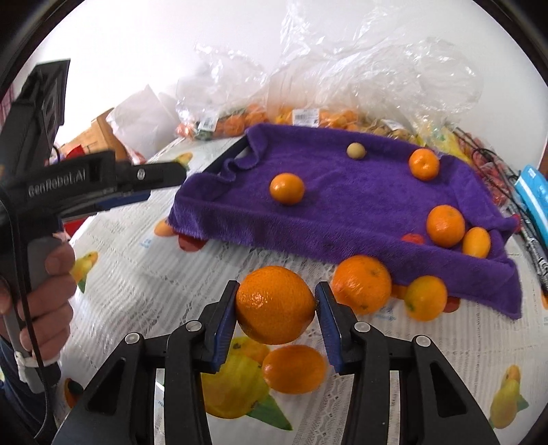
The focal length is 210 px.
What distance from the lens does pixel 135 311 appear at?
148mm

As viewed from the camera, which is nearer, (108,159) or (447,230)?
(108,159)

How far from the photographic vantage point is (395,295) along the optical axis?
14.3 cm

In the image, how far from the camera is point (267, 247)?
17.3 centimetres

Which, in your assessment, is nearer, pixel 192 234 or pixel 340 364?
pixel 340 364

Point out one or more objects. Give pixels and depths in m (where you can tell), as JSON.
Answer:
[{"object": "small red fruit", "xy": [413, 239]}, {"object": "kumquat", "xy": [477, 242]}, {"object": "purple towel", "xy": [343, 205], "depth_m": 0.209}, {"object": "pale round fruit", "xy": [355, 151], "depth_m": 0.263}]

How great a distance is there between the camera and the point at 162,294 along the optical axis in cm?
16.1

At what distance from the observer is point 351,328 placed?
76mm

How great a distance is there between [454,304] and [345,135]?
0.845 ft

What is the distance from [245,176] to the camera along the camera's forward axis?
0.262m

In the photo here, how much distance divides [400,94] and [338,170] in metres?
0.159

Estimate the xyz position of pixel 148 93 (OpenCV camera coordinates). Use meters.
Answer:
(-0.346, -0.375, 0.387)

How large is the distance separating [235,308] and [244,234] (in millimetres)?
82

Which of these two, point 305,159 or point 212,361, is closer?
point 212,361

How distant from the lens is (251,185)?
0.809 ft

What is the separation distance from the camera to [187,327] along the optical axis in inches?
2.91

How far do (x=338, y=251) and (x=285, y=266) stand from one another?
0.152ft

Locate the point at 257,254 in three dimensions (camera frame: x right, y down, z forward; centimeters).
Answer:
(-1.9, 1.8, 18.4)
